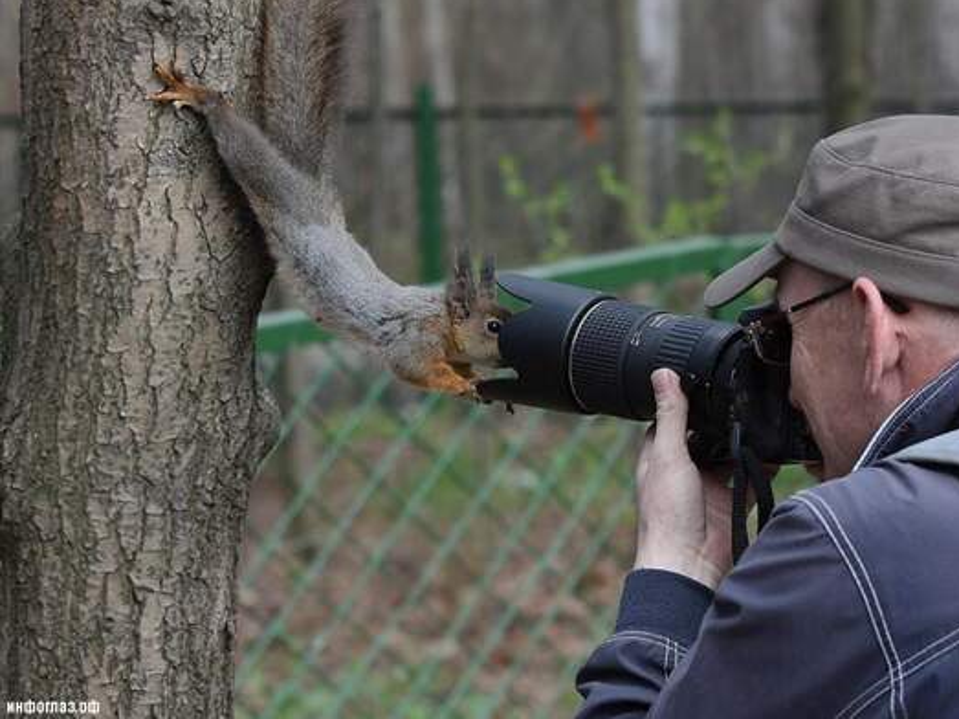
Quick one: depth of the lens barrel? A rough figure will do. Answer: roughly 1.7 m
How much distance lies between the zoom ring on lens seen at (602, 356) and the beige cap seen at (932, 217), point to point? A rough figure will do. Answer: roughly 0.3 m
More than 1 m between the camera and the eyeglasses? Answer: yes
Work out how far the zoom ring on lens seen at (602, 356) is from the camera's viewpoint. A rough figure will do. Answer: roughly 1.7 m
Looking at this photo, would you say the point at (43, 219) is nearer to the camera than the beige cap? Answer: no
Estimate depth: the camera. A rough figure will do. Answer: roughly 1.7 m
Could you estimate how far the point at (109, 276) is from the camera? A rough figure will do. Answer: roughly 1.7 m
